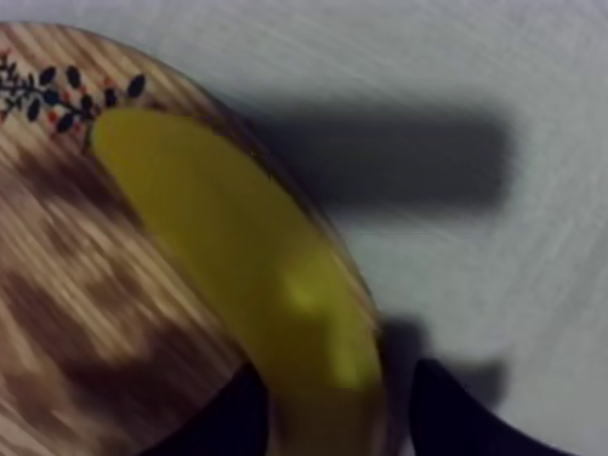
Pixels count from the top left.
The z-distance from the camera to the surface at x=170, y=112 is 0.143 meters.
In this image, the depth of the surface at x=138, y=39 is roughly 0.151 meters.
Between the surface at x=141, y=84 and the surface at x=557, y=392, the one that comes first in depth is the surface at x=141, y=84.
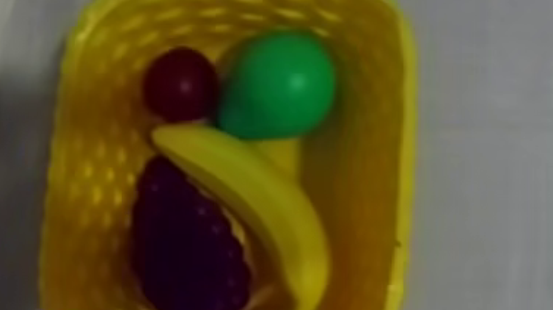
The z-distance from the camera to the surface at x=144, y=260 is 0.343 meters.
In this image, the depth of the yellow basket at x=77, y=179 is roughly 0.292 meters.
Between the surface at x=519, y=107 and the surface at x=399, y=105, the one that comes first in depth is the surface at x=399, y=105.
